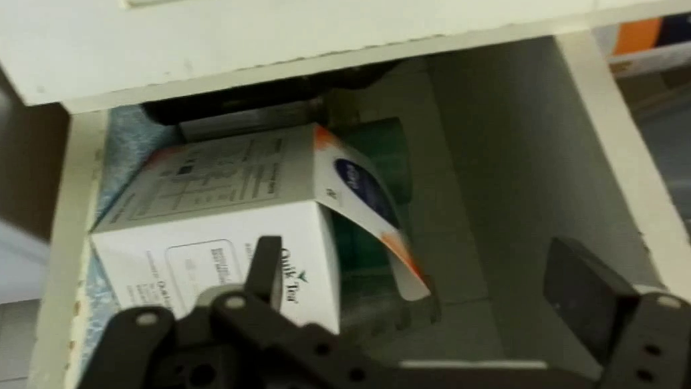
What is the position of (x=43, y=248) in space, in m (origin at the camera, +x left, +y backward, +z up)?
(0.242, -0.382, -0.044)

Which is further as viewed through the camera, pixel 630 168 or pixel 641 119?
pixel 641 119

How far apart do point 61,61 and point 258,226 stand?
0.132 metres

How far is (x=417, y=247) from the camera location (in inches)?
22.34

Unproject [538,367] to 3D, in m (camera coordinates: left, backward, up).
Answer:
(-0.037, -0.097, -0.033)

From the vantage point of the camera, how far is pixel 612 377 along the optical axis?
0.083 m

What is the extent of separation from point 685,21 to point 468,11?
213 mm

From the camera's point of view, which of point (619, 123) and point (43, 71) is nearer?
point (43, 71)

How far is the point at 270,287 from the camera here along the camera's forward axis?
124 mm

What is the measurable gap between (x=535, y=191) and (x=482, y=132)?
0.125m

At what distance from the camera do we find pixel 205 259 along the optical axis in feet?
0.888

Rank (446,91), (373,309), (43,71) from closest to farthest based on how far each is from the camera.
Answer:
(43,71)
(373,309)
(446,91)

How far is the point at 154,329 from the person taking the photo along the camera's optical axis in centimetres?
10.0

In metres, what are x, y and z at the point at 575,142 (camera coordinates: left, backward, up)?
(-0.136, -0.298, 0.031)

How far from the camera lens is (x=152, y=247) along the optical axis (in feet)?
0.871

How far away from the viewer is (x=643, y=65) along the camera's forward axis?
1.320 ft

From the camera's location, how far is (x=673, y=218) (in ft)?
0.809

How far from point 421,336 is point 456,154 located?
0.715 feet

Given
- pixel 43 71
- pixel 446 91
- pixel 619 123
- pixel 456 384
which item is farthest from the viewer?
pixel 446 91

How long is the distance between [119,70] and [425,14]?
161 mm

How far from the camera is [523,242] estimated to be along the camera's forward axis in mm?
410

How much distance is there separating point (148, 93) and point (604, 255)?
27.6cm

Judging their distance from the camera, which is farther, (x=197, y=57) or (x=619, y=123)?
(x=619, y=123)
